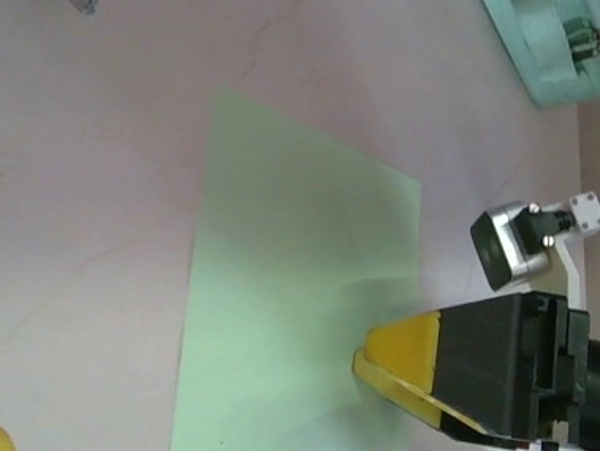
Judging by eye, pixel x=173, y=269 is eleven inches from the camera.
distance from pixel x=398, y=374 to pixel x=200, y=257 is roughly four inches
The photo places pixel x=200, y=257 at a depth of eleven inches.
